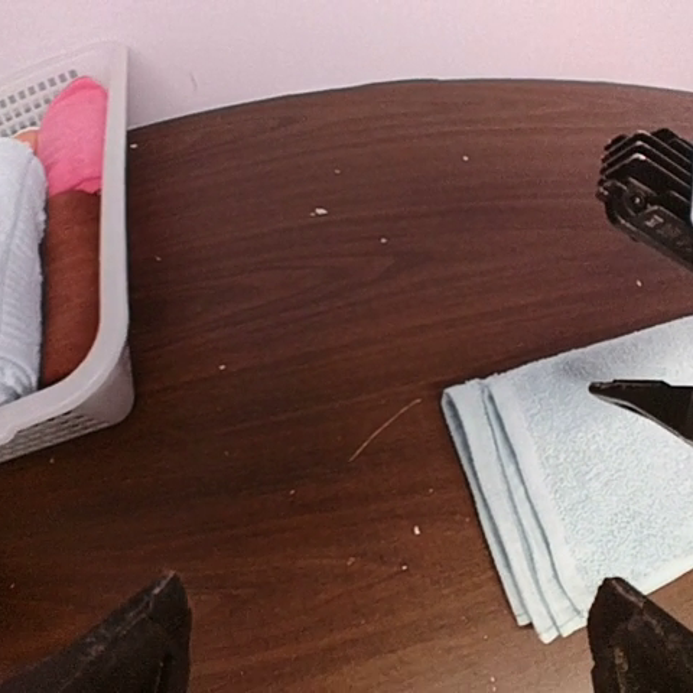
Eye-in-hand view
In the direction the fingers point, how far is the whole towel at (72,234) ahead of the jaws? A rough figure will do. 7 inches.
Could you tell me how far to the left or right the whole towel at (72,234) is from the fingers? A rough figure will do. Left by 7 inches.
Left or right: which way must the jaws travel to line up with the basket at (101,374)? Left.
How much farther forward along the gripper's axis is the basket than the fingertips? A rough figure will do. 4 inches.
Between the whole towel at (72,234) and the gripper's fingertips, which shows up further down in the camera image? The gripper's fingertips.
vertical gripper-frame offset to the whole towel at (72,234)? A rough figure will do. Up by 2 inches.
